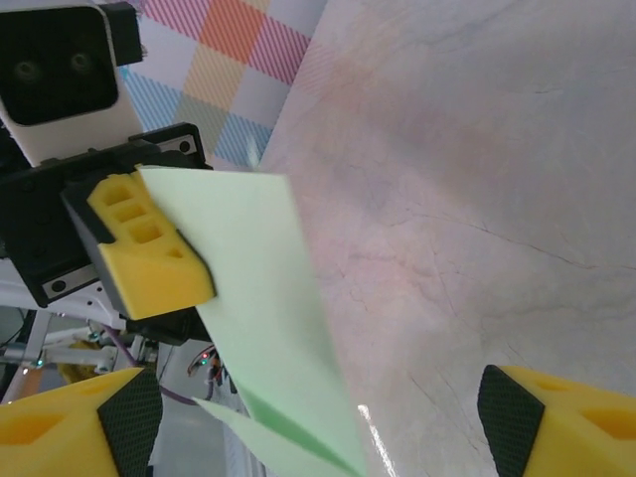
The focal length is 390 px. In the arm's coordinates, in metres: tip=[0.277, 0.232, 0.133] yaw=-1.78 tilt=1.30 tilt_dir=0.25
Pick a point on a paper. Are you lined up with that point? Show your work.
Paper: at (265, 323)
Where the gripper would land if lowered straight down: (599, 424)
Offset right in the picture ~ -0.022 m
Offset up in the picture ~ 0.023 m
Picture right, in the arm's axes = (cos(yaw), sin(yaw)) = (cos(-1.78), sin(-1.78)) = (-0.208, -0.978)
Picture up, in the arm's axes = (-sin(yaw), cos(yaw)) = (0.978, -0.208)
Move = offset right * picture right + offset up * picture up = -0.022 * (-0.208, -0.978) + 0.023 * (0.978, -0.208) = (0.027, 0.017) m
Goal = tip + move = (0.277, 0.232) + (0.027, 0.017) = (0.304, 0.249) m
Length of the move = sqrt(0.027**2 + 0.017**2) = 0.032 m
Lined up (within 0.02 m)? 0.032 >= 0.02, so no
